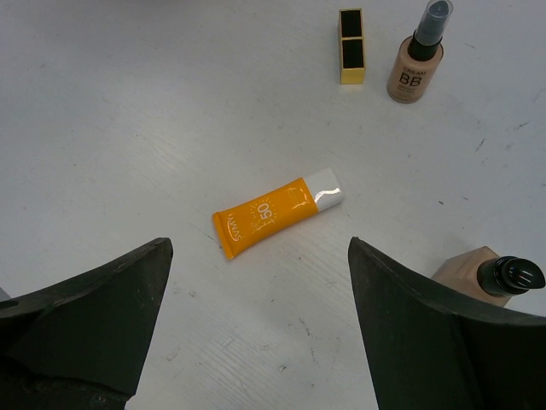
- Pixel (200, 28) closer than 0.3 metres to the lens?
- No
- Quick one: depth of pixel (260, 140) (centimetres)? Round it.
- ~33 centimetres
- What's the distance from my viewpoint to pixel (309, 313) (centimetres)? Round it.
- ~28 centimetres
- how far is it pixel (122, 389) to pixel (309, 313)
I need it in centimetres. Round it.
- ~20 centimetres
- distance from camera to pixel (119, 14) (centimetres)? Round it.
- ~40 centimetres
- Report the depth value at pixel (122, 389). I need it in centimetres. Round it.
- ~10 centimetres
